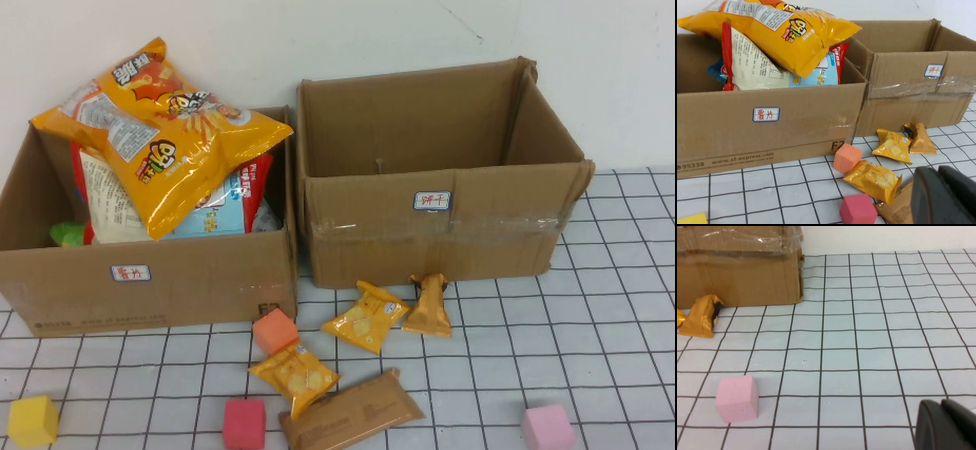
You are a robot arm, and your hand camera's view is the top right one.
Measured in 3D, the distance from the yellow packet @ (873, 180) to the brown packet @ (896, 210) is 0.06 m.
The surface at (956, 160) has a depth from the camera of 0.57 m.
Relative to the camera, the yellow packet @ (873, 180) sits at a depth of 0.45 m.
From where the picture was taken, the brown packet @ (896, 210) is about 0.43 m away.
The z-distance from the camera to the surface at (730, 158) is 0.45 m.
Of the surface at (687, 168) and the surface at (694, 73), the camera is farther from the surface at (694, 73).
The camera's distance to the surface at (907, 13) comes out to 0.67 m.
Of the surface at (698, 31) and the surface at (872, 7), the one with the larger depth is the surface at (872, 7).
